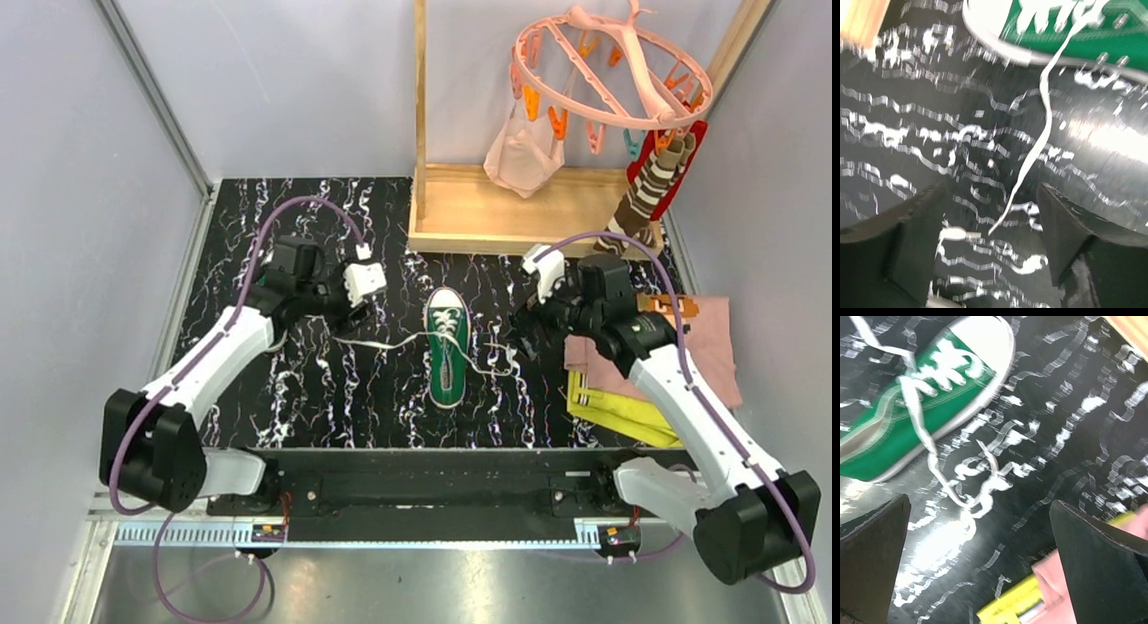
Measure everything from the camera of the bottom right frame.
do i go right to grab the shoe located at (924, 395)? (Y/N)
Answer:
N
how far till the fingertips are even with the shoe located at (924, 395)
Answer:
About 158 millimetres.
